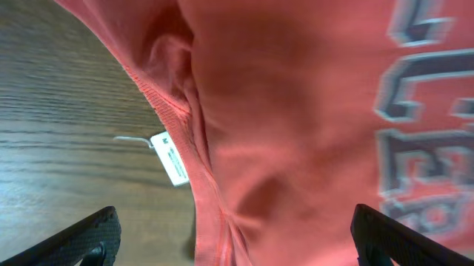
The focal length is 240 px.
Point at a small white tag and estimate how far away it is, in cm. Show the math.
Position in the image: (165, 148)
Edges: (162, 163), (179, 154)
Span in pixels = √((179 − 162)² + (163 − 154)²) = 19 px
True span ≈ 1.1 cm
Depth = focal length × true span / span in pixels = 240 × 1.1 / 19 = 13.9 cm
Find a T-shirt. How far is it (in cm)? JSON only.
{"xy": [308, 92], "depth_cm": 11.4}
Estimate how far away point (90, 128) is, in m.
0.120
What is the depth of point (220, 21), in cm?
10.1
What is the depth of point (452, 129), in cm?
12.4
